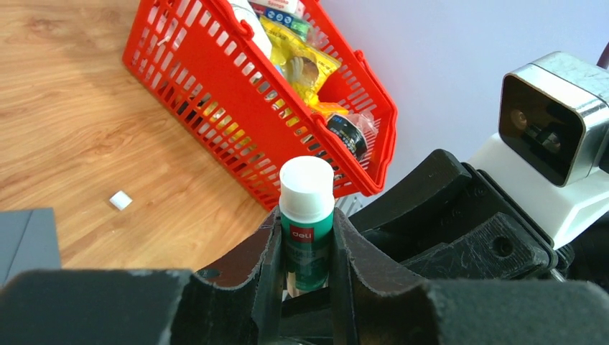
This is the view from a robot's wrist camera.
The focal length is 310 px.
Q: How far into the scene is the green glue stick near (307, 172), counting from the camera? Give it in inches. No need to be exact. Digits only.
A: 4
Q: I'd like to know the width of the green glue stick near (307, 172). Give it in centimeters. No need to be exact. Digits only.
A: 2
